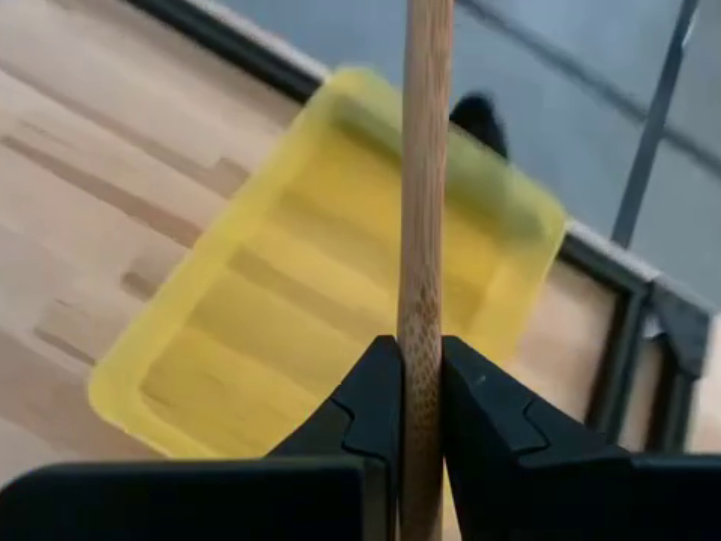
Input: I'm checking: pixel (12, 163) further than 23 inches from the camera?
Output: no
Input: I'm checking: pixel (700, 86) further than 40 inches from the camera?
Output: yes
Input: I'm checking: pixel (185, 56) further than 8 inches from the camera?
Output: yes
